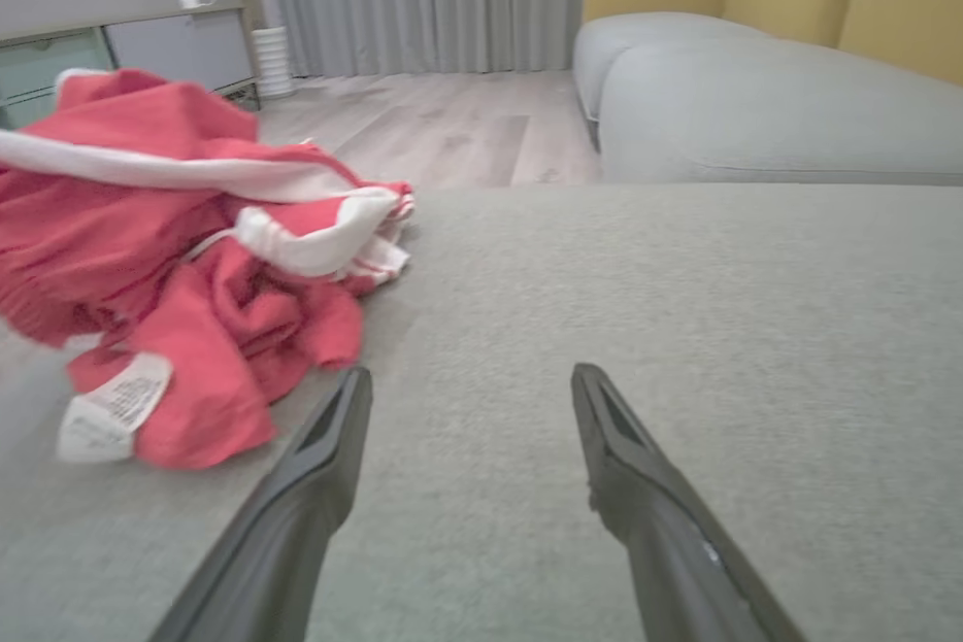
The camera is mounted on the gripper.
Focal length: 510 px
Q: Measure longest side of the white label. No need to be exact.
A: 2 inches.
Q: Tell me the distance between the fabric at (x=77, y=207) and the white label at (x=109, y=411). No need to be exact.
A: 3 inches.
